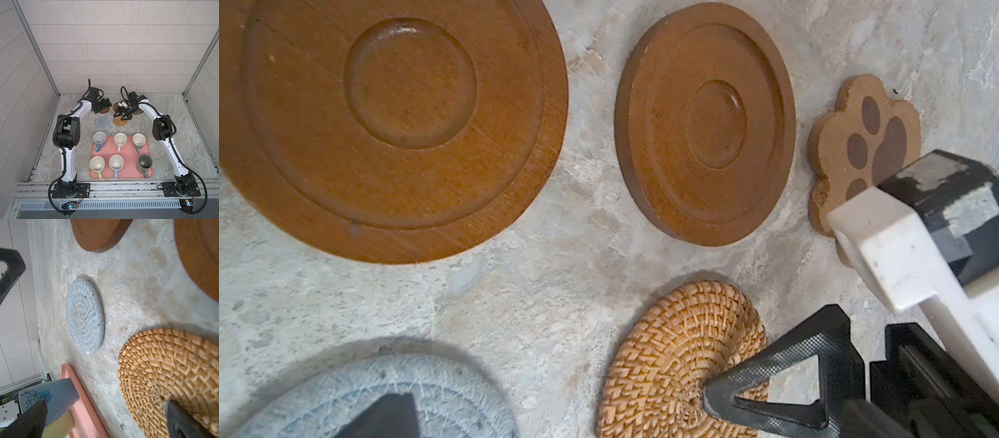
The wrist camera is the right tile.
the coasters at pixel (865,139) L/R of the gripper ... right
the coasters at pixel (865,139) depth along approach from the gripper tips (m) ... 0.21
